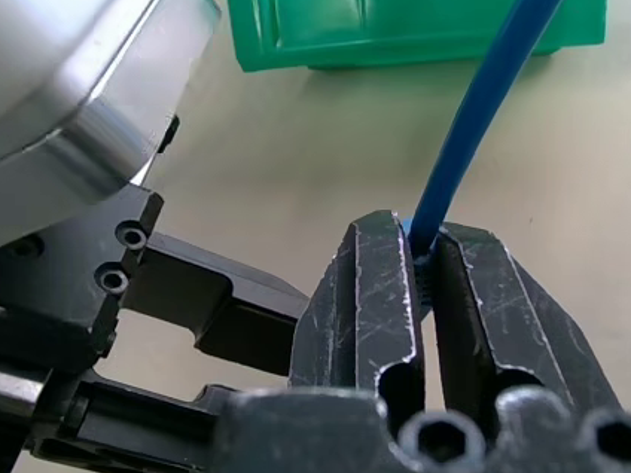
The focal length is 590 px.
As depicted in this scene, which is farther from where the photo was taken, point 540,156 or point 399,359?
point 540,156

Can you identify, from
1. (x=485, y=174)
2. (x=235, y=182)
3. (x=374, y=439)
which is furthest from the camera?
(x=235, y=182)

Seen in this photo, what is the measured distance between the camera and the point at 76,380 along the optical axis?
0.103 meters

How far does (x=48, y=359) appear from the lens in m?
0.096

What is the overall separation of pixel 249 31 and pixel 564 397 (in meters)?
0.168

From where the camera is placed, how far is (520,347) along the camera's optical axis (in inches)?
2.56

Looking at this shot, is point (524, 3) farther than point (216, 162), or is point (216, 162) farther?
point (216, 162)

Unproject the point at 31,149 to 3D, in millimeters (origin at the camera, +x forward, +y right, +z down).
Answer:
(64, -29, -9)

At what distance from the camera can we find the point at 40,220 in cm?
7.3

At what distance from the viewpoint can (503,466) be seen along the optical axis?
4.2 cm

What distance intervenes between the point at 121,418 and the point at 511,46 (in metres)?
0.090

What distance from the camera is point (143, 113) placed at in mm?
70

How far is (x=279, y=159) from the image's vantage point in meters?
0.213

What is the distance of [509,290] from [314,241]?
11.6 cm

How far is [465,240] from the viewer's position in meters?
0.088

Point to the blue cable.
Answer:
(499, 61)

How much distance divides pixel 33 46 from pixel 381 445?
1.99 inches

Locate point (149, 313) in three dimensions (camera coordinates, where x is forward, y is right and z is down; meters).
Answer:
(0.134, -0.036, 0.017)
